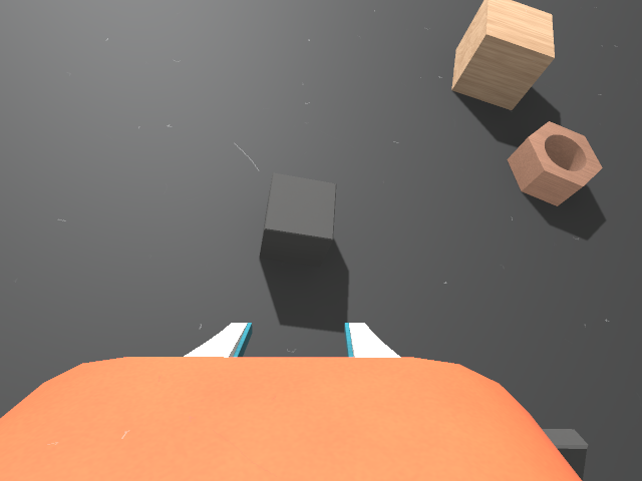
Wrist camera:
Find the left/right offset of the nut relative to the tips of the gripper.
right 12.6 centimeters
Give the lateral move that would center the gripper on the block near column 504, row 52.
right 11.1 centimeters
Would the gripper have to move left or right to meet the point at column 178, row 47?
left
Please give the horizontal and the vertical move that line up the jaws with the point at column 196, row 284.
left 4.4 centimeters, up 1.1 centimeters
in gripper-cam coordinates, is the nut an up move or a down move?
up
